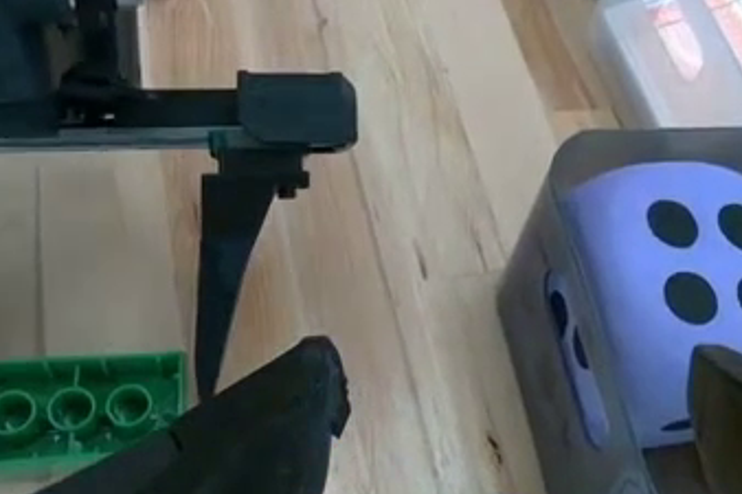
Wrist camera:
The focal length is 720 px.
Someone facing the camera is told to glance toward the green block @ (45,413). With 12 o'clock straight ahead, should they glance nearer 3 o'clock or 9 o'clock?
3 o'clock
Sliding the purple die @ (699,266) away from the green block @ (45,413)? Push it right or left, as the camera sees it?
right
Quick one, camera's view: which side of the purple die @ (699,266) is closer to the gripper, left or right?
left
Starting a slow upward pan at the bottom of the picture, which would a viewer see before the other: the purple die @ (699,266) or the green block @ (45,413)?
the green block
